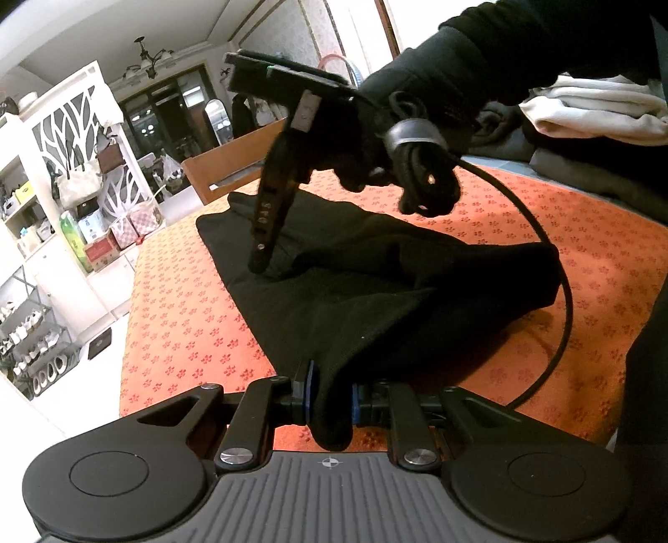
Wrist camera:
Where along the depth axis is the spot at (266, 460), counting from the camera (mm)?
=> It's roughly 60 millimeters from the lens.
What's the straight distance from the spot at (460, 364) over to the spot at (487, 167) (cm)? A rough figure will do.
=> It's about 38 centimeters.
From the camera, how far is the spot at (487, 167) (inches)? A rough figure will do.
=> Its depth is about 17 inches.
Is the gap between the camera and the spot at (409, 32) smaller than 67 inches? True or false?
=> true
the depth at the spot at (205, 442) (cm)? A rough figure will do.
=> Around 7 centimeters.
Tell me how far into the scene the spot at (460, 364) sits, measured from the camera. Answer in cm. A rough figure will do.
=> Roughly 19 centimeters.
